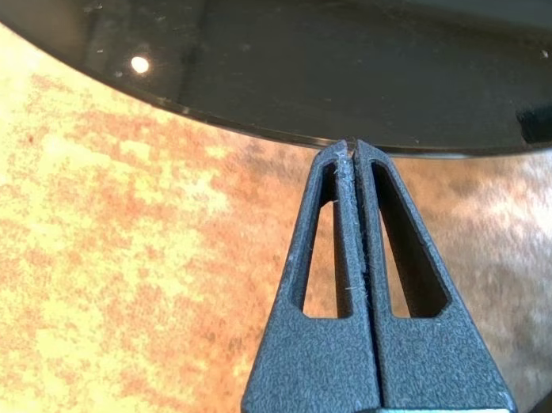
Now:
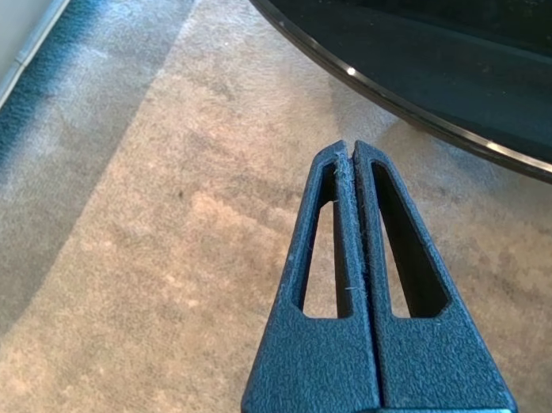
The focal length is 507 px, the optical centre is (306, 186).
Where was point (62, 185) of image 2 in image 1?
out of view
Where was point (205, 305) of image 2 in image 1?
[71, 246]
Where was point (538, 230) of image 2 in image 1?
hidden
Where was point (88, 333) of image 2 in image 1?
out of view
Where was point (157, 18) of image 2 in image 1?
out of view
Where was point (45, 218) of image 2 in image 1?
out of view
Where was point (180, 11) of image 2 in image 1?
out of view
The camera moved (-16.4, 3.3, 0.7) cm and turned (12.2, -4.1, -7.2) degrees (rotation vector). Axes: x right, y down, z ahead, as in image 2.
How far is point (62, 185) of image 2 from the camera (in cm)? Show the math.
In image 1: out of view, so can't triangulate
Depth by eye: about 80.1 cm
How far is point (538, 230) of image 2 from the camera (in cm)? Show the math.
In image 1: hidden, so can't triangulate
Depth by eye: about 70.0 cm
